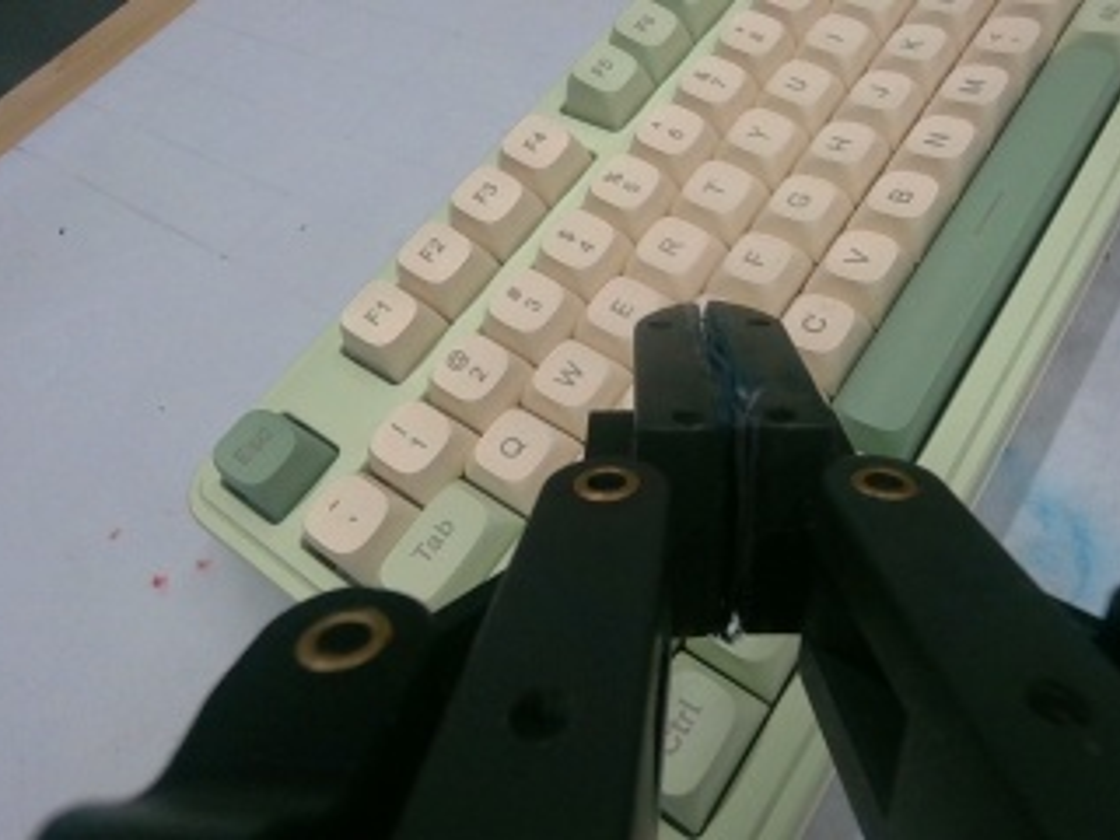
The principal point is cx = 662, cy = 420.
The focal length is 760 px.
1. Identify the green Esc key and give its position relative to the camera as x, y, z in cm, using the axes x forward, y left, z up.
15.3, 7.9, -0.7
